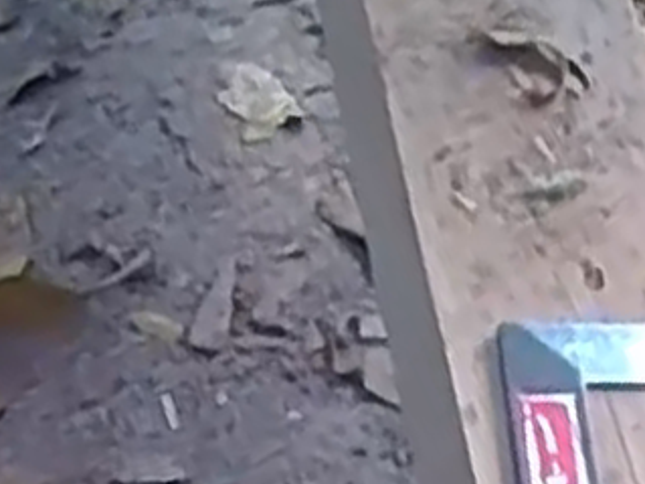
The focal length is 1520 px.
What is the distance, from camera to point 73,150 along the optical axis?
136.4 cm

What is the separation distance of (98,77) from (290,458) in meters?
0.428

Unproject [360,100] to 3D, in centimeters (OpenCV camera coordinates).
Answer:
(3.5, -12.6, 136.4)

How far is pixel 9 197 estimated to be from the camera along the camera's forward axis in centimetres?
132.8

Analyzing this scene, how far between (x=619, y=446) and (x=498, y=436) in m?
0.063

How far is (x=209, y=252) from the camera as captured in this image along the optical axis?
4.254 ft

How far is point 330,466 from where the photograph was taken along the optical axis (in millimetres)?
1189

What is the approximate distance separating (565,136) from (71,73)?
0.665m

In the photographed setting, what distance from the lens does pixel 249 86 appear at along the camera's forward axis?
1400 millimetres

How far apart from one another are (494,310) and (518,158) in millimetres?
109

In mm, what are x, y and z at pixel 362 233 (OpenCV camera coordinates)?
(35, -7, 1297)

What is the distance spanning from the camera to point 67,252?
4.274 ft

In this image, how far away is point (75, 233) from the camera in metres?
1.313

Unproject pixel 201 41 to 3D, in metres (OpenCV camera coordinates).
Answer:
(-0.113, -0.187, 1.441)

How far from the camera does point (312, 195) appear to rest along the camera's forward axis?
133.7 cm

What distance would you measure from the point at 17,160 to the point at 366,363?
0.368m

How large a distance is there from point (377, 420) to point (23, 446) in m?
0.276

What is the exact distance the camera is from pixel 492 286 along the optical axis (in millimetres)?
812
